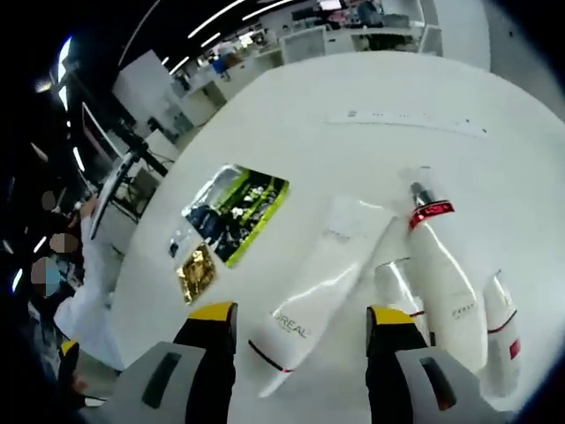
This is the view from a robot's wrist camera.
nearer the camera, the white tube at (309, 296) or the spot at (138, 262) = white tube at (309, 296)
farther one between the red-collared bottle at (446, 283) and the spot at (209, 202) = spot at (209, 202)
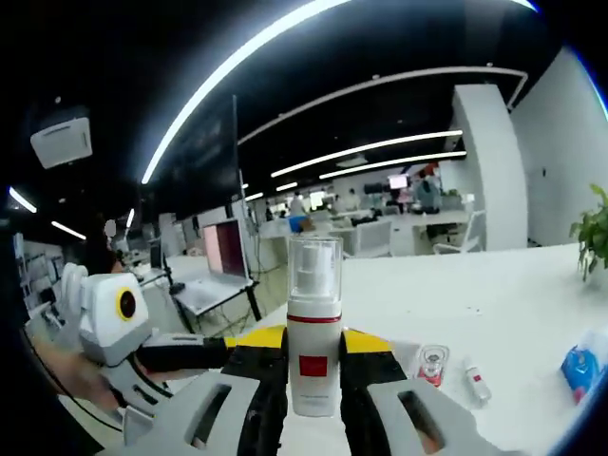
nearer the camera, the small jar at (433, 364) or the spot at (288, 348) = spot at (288, 348)
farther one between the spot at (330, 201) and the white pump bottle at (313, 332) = spot at (330, 201)
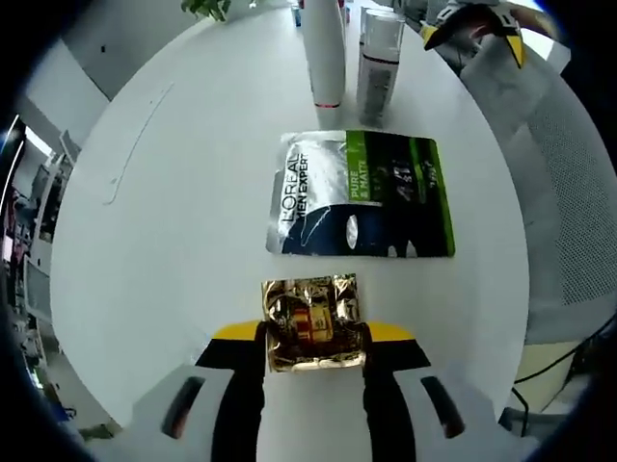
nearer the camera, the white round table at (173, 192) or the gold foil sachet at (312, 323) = gold foil sachet
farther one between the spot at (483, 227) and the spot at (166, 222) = spot at (166, 222)
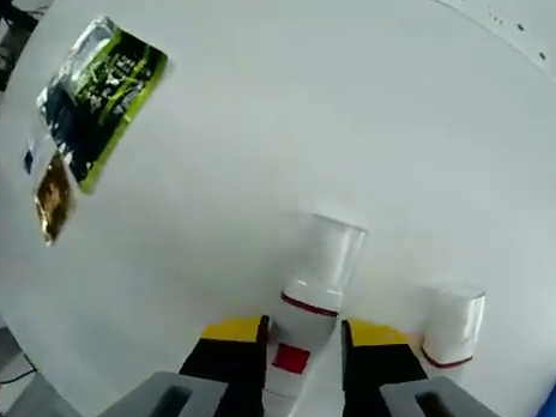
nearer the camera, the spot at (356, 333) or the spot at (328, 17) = spot at (356, 333)
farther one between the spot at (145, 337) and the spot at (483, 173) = spot at (145, 337)
